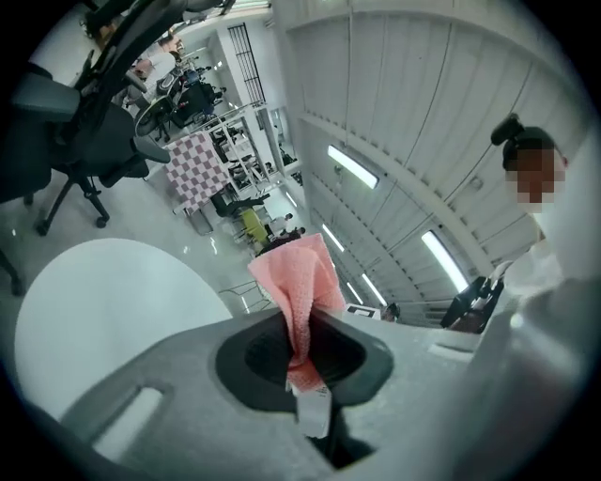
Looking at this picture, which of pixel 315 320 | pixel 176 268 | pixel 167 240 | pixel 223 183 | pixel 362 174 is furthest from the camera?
pixel 362 174

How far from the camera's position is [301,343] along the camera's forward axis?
86 millimetres

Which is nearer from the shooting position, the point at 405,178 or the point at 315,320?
the point at 315,320

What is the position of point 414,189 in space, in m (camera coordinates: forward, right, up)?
(1.551, 1.558, 0.649)

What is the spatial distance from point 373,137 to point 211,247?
2936 millimetres

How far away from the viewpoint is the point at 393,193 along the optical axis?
6.787ft

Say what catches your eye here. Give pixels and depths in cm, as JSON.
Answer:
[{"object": "pink cloth", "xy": [299, 283], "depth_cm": 9.0}]

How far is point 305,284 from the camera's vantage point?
91mm

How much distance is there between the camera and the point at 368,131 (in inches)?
69.45

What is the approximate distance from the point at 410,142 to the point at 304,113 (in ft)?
8.02

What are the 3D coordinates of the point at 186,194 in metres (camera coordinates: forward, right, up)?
(1.284, -1.222, 0.464)

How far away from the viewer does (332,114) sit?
210.1 cm

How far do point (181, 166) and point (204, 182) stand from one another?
28.8 centimetres

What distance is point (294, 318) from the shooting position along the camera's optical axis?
87mm

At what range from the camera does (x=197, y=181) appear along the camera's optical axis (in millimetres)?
1264

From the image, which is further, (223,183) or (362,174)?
(362,174)

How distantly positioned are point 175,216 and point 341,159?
2569mm

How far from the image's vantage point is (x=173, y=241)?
1.14m
